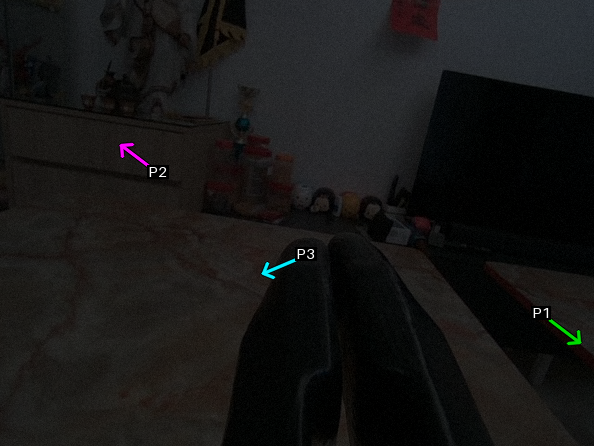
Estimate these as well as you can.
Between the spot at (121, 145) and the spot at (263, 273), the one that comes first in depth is the spot at (263, 273).
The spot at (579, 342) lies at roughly 57.9 centimetres from the camera.
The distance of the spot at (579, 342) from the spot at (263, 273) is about 51.0 centimetres.
